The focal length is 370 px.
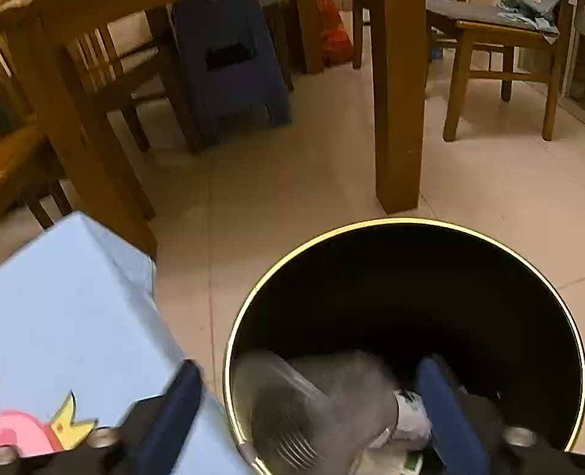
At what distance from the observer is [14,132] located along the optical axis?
925 mm

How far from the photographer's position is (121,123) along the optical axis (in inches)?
63.22

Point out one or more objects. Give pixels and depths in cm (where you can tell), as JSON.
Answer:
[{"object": "wooden dining table", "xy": [390, 81], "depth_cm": 71.0}, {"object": "blue cartoon cloth", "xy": [65, 305], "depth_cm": 25.3}, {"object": "clear plastic cup", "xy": [307, 422]}, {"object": "blue stool", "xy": [229, 66], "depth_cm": 123.2}]

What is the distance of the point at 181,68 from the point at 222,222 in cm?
63.0

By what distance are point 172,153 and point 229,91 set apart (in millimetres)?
362

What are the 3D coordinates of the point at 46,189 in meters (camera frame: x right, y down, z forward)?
(-0.944, -0.204, 1.191)

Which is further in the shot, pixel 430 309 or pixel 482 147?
pixel 482 147

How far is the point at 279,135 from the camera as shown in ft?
4.591

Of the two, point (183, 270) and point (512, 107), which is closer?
point (183, 270)

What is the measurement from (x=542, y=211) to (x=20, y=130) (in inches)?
61.48

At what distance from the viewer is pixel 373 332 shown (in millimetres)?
360

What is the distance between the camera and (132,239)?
0.904 metres

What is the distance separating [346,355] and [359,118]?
122.7 centimetres

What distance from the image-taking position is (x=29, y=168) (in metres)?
0.690

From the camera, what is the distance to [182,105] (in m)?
1.301

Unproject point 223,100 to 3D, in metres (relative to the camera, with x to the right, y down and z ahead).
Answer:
(-0.259, -0.514, 1.300)

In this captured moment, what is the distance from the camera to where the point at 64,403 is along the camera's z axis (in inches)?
7.44

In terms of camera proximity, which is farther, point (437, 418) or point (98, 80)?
point (98, 80)
